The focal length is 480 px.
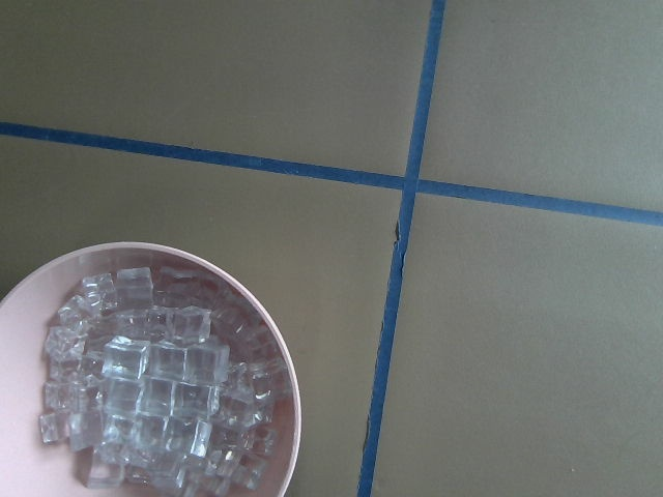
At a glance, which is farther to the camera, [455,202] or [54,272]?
[455,202]

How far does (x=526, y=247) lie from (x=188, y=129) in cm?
27.6

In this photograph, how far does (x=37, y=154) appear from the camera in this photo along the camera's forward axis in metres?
0.38

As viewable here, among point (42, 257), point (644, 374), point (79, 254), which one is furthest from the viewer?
point (42, 257)

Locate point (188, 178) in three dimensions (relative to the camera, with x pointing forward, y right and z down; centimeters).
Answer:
(37.5, -11.3, -5.4)

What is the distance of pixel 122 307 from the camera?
325mm

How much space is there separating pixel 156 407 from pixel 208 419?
0.04 meters

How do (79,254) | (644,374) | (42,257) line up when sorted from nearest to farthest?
1. (79,254)
2. (644,374)
3. (42,257)

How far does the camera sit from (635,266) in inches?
14.10

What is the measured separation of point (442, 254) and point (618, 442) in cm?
19.3

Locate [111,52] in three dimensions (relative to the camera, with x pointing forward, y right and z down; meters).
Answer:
(0.379, -0.175, -0.154)

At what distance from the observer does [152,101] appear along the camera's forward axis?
0.38 meters

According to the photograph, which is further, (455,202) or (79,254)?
(455,202)

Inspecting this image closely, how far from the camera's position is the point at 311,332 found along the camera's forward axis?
0.37m

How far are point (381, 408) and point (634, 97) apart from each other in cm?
30.2

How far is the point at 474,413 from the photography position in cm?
36.4

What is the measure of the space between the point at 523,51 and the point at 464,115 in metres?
0.07

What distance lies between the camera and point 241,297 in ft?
1.05

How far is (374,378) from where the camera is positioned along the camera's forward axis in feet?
1.21

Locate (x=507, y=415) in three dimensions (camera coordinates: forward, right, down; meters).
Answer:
(0.362, 0.132, 0.128)

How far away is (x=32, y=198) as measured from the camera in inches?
15.02

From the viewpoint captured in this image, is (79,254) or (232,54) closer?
(79,254)

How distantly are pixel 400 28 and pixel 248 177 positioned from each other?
6.45 inches
